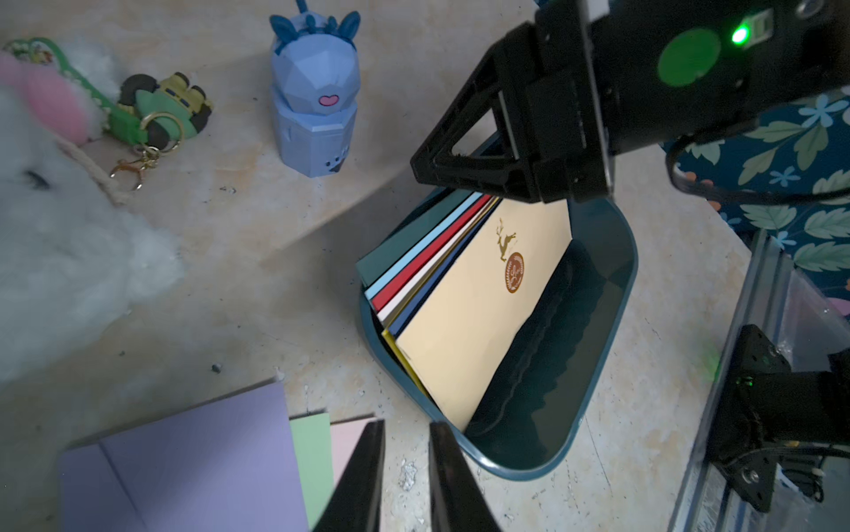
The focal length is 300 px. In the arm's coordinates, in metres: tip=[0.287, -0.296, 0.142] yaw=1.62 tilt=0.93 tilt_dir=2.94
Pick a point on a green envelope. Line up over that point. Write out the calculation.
Green envelope: pixel (311, 429)
Going straight down, the gripper lands at: (411, 435)
Offset right in the image ≈ -0.029 m
Offset up in the image ≈ -0.005 m, after correcting for the viewing angle (in raw pixels, the point is above the landing spot)
Image right, in the arm's axes = (cos(yaw), sin(yaw)) = (cos(1.62), sin(1.62)) = (-0.049, 0.999)
Image up, in the arm's axes = (-sin(yaw), cos(yaw)) = (-0.999, -0.049)
Move = offset right * image right + offset up * image up = -0.029 * (-0.049, 0.999) + (-0.005) * (-0.999, -0.049) = (0.006, -0.029) m
Target = tip + move = (0.287, -0.296) + (0.006, -0.029) = (0.293, -0.325) m
Length of the move = sqrt(0.006^2 + (-0.029)^2) = 0.030 m
Lined up to begin with (within 0.02 m)? 0.030 >= 0.02, so no
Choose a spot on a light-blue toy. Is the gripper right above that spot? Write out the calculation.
Light-blue toy: pixel (314, 52)
Going straight down, the gripper lands at: (411, 435)
Offset right in the image ≈ -0.054 m
Offset up in the image ≈ 0.191 m
Image right, in the arm's axes = (cos(yaw), sin(yaw)) = (cos(1.62), sin(1.62)) = (-0.049, 0.999)
Image up, in the arm's axes = (-sin(yaw), cos(yaw)) = (-0.999, -0.049)
Move = offset right * image right + offset up * image up = -0.054 * (-0.049, 0.999) + 0.191 * (-0.999, -0.049) = (-0.188, -0.063) m
Target = tip + move = (0.287, -0.296) + (-0.188, -0.063) = (0.099, -0.359) m
Length of the move = sqrt((-0.188)^2 + (-0.063)^2) = 0.198 m
Lined up (within 0.02 m)? 0.198 >= 0.02, so no
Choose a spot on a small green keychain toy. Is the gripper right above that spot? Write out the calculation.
Small green keychain toy: pixel (160, 113)
Going straight down, the gripper lands at: (411, 435)
Offset right in the image ≈ -0.152 m
Offset up in the image ≈ 0.182 m
Image right, in the arm's axes = (cos(yaw), sin(yaw)) = (cos(1.62), sin(1.62)) = (-0.049, 0.999)
Image up, in the arm's axes = (-sin(yaw), cos(yaw)) = (-0.999, -0.049)
Move = offset right * image right + offset up * image up = -0.152 * (-0.049, 0.999) + 0.182 * (-0.999, -0.049) = (-0.174, -0.161) m
Target = tip + move = (0.287, -0.296) + (-0.174, -0.161) = (0.113, -0.457) m
Length of the move = sqrt((-0.174)^2 + (-0.161)^2) = 0.237 m
Lined up (within 0.02 m)? 0.237 >= 0.02, so no
